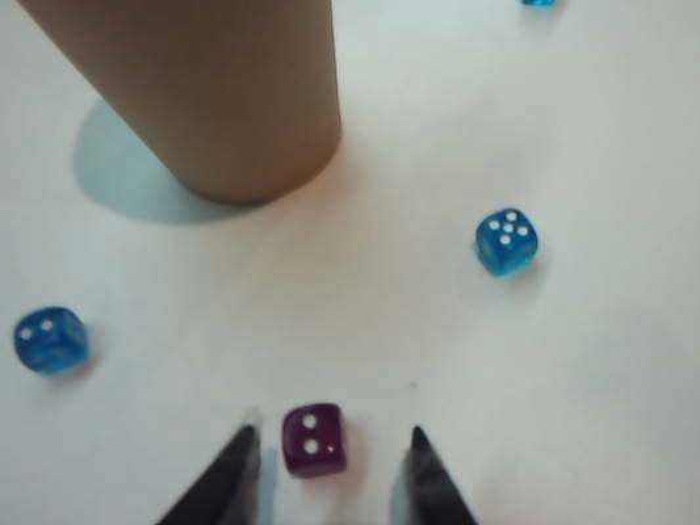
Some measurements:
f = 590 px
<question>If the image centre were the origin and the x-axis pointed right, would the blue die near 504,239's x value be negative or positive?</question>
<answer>positive</answer>
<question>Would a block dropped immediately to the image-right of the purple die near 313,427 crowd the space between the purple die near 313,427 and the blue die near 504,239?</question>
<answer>yes</answer>
